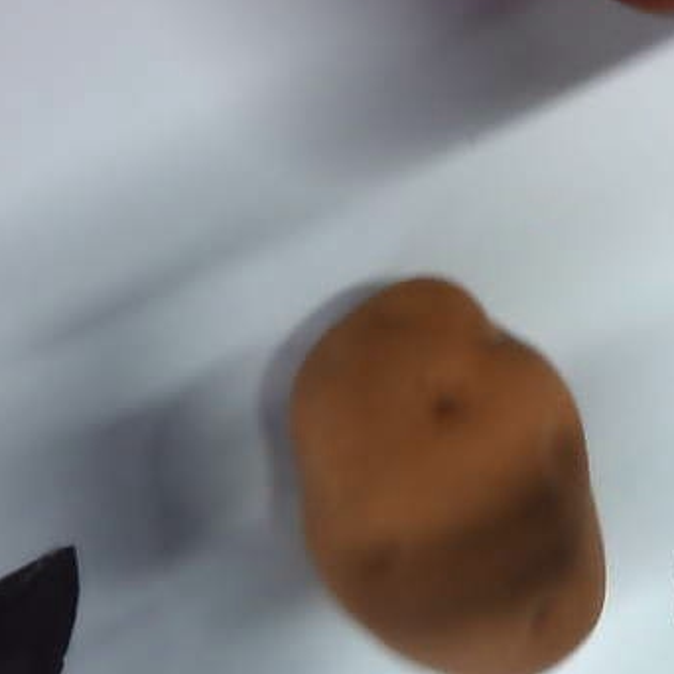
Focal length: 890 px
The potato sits 2.3 in from the gripper's fingertips.
